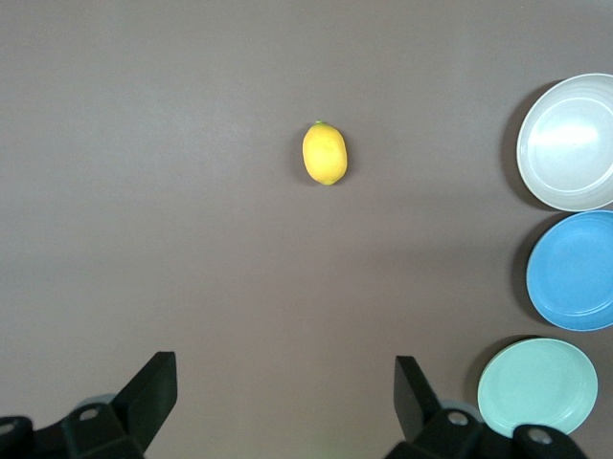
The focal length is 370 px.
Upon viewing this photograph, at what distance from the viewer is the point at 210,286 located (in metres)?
0.613

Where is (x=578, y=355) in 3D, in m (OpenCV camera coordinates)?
(0.445, 0.201, 0.608)

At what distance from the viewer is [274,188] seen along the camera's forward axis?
1.908 feet

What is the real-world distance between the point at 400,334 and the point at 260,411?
28.4 cm

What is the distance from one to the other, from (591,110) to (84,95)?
0.761 m

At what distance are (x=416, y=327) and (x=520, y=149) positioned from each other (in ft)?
1.056

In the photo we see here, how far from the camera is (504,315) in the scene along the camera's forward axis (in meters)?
0.615

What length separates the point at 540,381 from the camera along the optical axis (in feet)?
2.053

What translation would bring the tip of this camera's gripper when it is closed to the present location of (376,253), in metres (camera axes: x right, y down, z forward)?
(0.119, -0.030, 0.435)

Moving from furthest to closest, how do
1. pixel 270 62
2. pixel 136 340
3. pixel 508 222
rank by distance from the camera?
pixel 136 340, pixel 508 222, pixel 270 62

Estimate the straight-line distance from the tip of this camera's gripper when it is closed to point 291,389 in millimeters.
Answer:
525

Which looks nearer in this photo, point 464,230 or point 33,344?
point 464,230

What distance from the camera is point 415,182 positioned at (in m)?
0.577

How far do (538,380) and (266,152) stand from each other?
59.3 cm

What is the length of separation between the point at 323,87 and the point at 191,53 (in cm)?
20.2

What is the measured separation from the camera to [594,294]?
59.7 cm

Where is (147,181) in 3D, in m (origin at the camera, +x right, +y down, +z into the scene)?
(-0.254, -0.083, 0.581)

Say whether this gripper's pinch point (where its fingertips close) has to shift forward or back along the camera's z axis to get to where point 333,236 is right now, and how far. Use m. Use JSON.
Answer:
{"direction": "forward", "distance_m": 0.430}

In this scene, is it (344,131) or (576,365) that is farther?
(576,365)

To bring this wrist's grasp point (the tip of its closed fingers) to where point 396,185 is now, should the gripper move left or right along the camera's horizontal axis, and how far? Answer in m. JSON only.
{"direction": "right", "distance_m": 0.145}

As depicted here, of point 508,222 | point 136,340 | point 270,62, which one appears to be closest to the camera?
point 270,62

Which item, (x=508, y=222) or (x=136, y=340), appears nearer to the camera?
(x=508, y=222)

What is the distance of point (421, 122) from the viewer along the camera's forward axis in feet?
1.837

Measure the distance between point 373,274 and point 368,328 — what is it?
0.094 m

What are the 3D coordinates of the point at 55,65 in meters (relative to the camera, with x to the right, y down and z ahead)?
(-0.380, -0.252, 0.550)

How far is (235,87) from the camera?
0.554 metres

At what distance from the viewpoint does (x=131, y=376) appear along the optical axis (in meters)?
0.646
